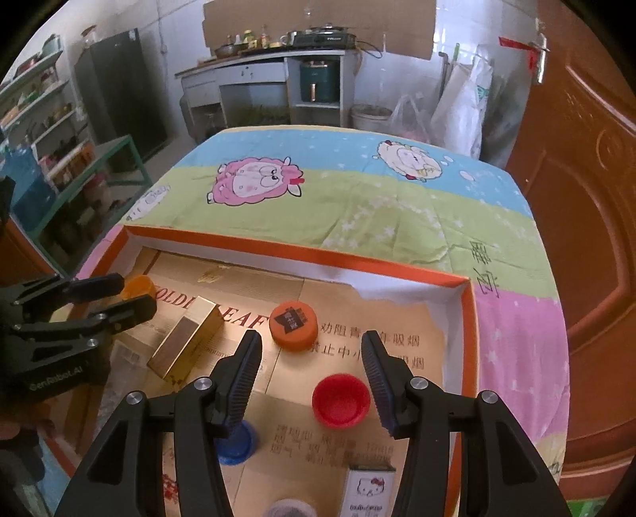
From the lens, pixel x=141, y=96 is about 1.49 meters away.
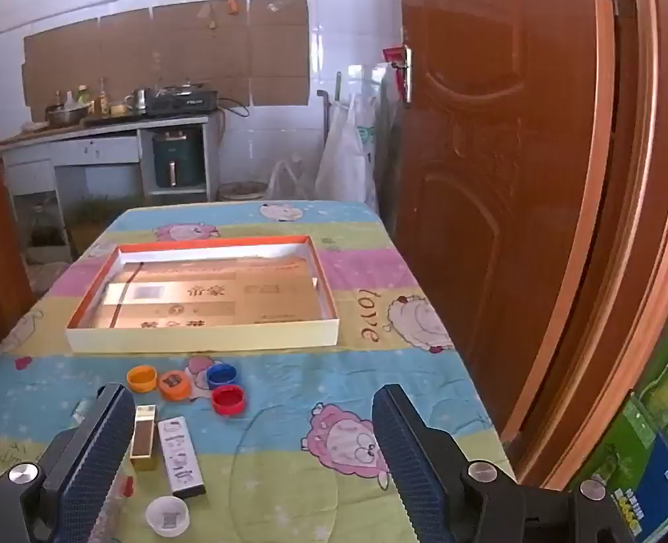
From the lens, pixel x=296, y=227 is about 0.74 meters away.
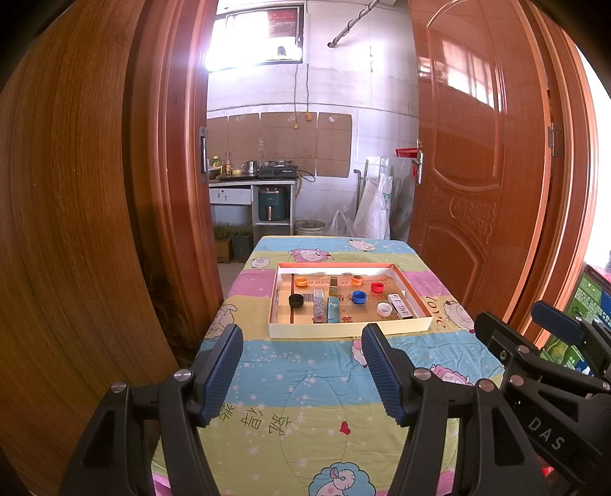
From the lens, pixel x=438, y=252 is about 0.96 meters away.
